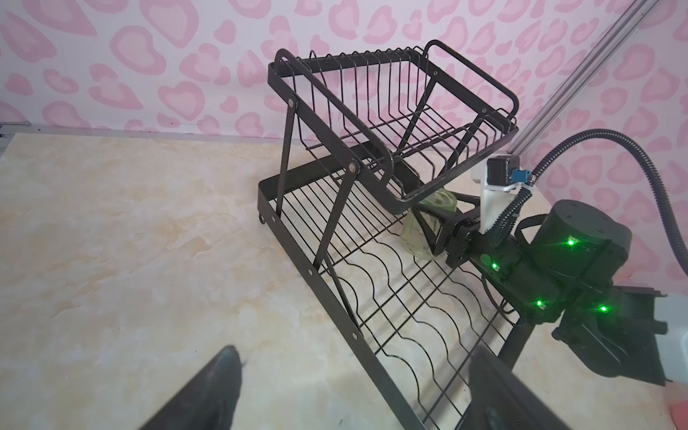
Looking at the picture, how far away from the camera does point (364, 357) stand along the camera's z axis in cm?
35.8

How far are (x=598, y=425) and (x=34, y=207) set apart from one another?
0.870 metres

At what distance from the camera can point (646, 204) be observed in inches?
23.54

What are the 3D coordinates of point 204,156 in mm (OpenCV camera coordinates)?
(-257, -103, 520)

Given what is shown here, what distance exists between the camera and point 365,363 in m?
0.361

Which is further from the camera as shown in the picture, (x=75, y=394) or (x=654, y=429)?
(x=654, y=429)

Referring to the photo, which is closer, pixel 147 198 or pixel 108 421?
pixel 108 421

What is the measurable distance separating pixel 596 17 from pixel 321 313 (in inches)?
32.30

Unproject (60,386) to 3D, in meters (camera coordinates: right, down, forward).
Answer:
(-0.292, 0.166, 0.302)

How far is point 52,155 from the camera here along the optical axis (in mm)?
445

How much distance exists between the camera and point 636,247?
621 millimetres

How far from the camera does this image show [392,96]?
61.4 centimetres

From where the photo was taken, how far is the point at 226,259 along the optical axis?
421 mm

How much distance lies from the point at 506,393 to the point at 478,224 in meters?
0.319

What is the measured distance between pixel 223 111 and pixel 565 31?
0.760 metres

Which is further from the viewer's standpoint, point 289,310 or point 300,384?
point 289,310

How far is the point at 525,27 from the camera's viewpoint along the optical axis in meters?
0.559

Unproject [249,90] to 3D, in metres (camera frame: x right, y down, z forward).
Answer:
(-0.179, -0.224, 0.527)

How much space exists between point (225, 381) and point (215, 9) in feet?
1.656

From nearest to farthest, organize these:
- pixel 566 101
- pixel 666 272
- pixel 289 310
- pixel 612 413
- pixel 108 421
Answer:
pixel 108 421
pixel 289 310
pixel 612 413
pixel 666 272
pixel 566 101

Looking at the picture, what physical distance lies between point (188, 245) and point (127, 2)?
335 millimetres

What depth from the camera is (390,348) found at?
1.312 ft

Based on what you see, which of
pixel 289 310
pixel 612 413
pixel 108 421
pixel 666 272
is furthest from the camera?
pixel 666 272
